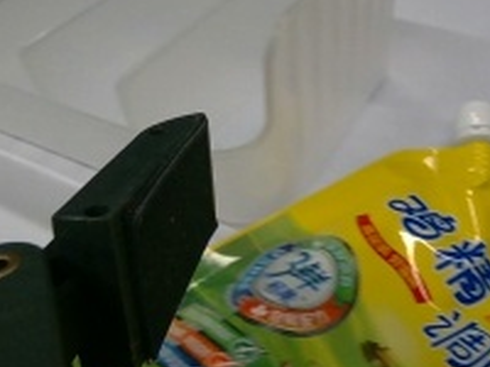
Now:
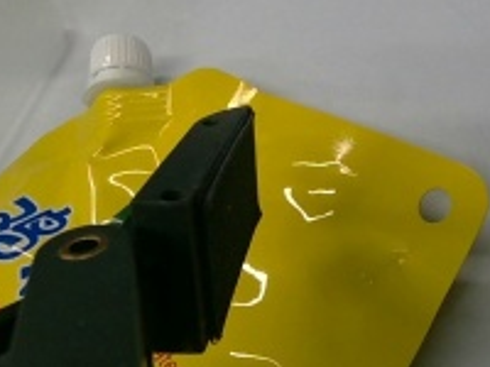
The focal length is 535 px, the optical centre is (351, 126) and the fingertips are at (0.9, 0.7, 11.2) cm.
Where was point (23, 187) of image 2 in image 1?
[409, 186]
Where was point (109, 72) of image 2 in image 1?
[488, 129]
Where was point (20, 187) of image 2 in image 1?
[406, 185]
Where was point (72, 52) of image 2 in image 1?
[384, 89]
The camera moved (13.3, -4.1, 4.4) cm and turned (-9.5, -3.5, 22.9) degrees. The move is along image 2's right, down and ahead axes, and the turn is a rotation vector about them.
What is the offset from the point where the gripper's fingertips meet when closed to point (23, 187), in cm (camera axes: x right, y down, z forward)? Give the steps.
In image 1: (409, 186)
Lens distortion: small
Without the rotation = (409, 186) rotated by (9.5, 3.5, -22.9) degrees = (443, 65)
Parallax in x = 443 - 23 = 420 px
Pixels from centre = 443 - 351 = 92 px
Depth = (focal length * move right - pixels from centre * move ahead) / parallax = (535 * 13.3 - 92 * 4.4) / 420 = (7115.5 - 404.8) / 420 = 6710.7 / 420 = 16.0 cm
Right of the camera = (x - centre x) * depth / focal length = (23 - 351) * 16.0 / 535 = -9.8 cm
Down from the camera = (y - centre y) * depth / focal length = (187 - 126) * 16.0 / 535 = 1.8 cm
From the fingertips = (right, down, depth) - fingertips = (-9.8, 1.8, 16.0) - (0.9, 0.7, 11.2) = (-10.7, 1.1, 4.8) cm
Between the fingers? no
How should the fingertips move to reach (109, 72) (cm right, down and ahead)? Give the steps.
In image 1: (488, 129)
Lens distortion: small
Without the rotation = (488, 129) rotated by (9.5, 3.5, -22.9) degrees = (498, -22)
Parallax in x = 498 - 109 = 389 px
Pixels from centre = 498 - 351 = 147 px
Depth = (focal length * move right - pixels from centre * move ahead) / parallax = (535 * 13.3 - 147 * 4.4) / 389 = (7115.5 - 646.8) / 389 = 6468.7 / 389 = 16.6 cm
Right of the camera = (x - centre x) * depth / focal length = (109 - 351) * 16.6 / 535 = -7.5 cm
Down from the camera = (y - centre y) * depth / focal length = (72 - 126) * 16.6 / 535 = -1.7 cm
From the fingertips = (right, down, depth) - fingertips = (-7.5, -1.7, 16.6) - (0.9, 0.7, 11.2) = (-8.4, -2.4, 5.4) cm
Between the fingers? no
